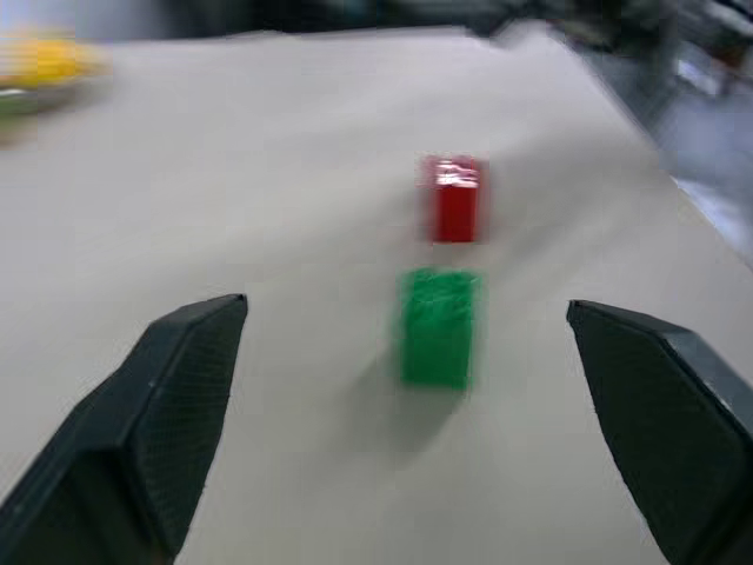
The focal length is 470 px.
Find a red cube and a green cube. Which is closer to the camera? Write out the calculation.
Red cube: pixel (455, 179), depth ≈ 24.3 cm
Green cube: pixel (438, 318), depth ≈ 16.5 cm
Depths: 16.5 < 24.3
Closer: green cube
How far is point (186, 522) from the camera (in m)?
0.069
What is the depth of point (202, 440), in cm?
7.5
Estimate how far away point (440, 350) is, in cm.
17.1
